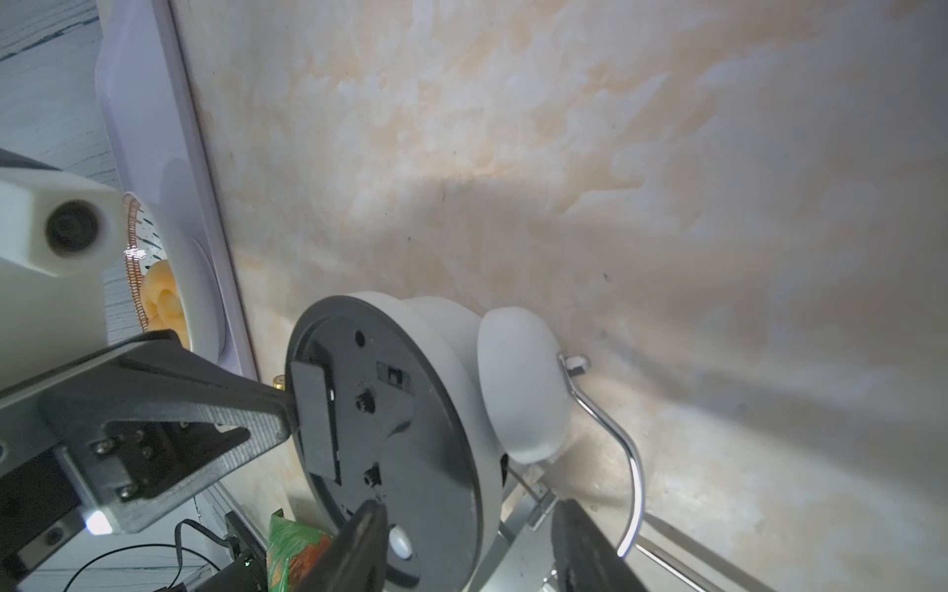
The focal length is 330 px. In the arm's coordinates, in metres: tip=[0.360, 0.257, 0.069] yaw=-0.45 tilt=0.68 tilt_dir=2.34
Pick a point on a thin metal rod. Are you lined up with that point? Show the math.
Thin metal rod: at (633, 463)
Where the gripper would land if lowered straight down: (563, 415)
Offset right in the image ≈ 0.027 m
Offset up in the image ≈ -0.008 m
Image right, in the arm's axes = (cos(yaw), sin(yaw)) = (cos(-0.45), sin(-0.45)) = (0.900, -0.435)
Image up, in the arm's axes = (-sin(yaw), cos(yaw)) = (0.435, 0.900)
Move = offset right × image right + offset up × image up = 0.027 × (0.900, -0.435) + (-0.008) × (0.435, 0.900) = (0.021, -0.019) m
Goal = tip + move = (0.360, 0.257) + (0.021, -0.019) = (0.381, 0.238) m
Length of the move = √(0.021² + (-0.019)²) = 0.028 m
Lined up (within 0.02 m)? 0.028 ≥ 0.02, so no
